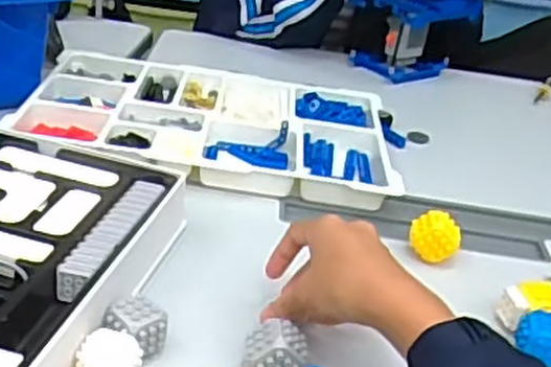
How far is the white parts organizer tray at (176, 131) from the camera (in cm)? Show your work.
Edge pixels: (0, 123), (404, 186)
Actual span ≈ 43.5 cm
Span in pixels = sqrt((404 - 0)^2 + (186 - 123)^2) = 409 px
Focal length ≈ 780 px
Depth = focal length * actual span / span in pixels = 780 * 43.5 / 409 = 83.0 cm
